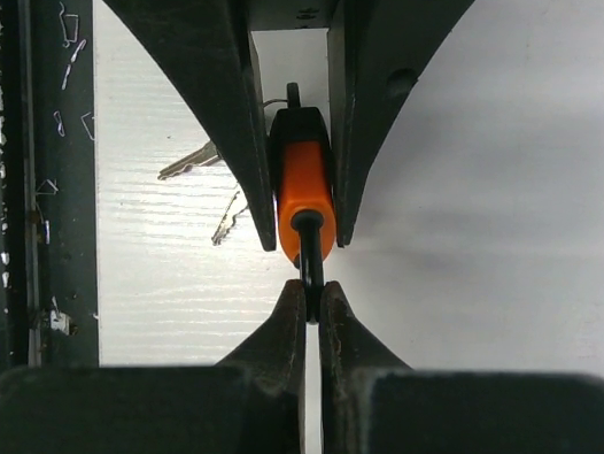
**Question:** Estimate depth: the surface at (461, 85). Answer in centimetres.
**Answer:** about 19.1 centimeters

**Question:** Say which is nearer to the lens: the surface at (566, 76) or the surface at (342, 368).
**Answer:** the surface at (342, 368)

**Question:** what depth is the surface at (215, 36) at
Answer in centimetres.
**Answer:** about 8.9 centimeters

**Question:** Figure out the depth difference between the surface at (159, 348) and the closer surface at (244, 131)
Answer in centimetres.
**Answer:** about 9.8 centimeters

**Question:** Depth to the surface at (201, 190), please. Answer in centimetres.
**Answer:** about 20.7 centimeters

**Question:** how far between the surface at (342, 368) and the surface at (461, 85)
Answer in centimetres.
**Answer:** about 15.5 centimeters

**Question:** What's the spatial distance between the surface at (215, 36) and the surface at (159, 348)? Answer in centimetres.
**Answer:** about 16.8 centimeters

